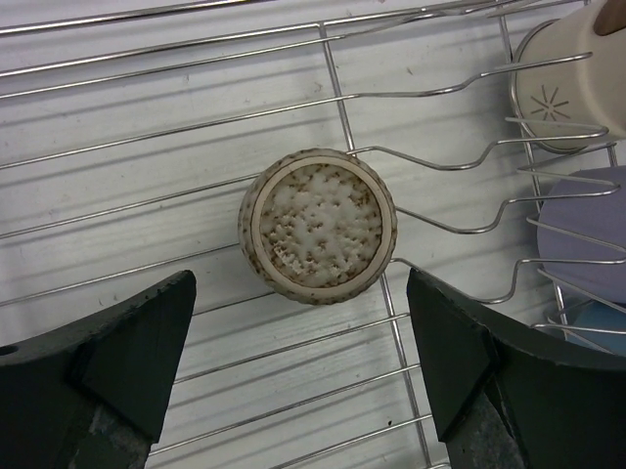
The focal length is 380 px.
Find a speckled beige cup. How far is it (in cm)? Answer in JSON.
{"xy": [318, 225], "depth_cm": 15.7}
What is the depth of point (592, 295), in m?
0.199
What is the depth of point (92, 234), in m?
0.202
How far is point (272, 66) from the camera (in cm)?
22.0
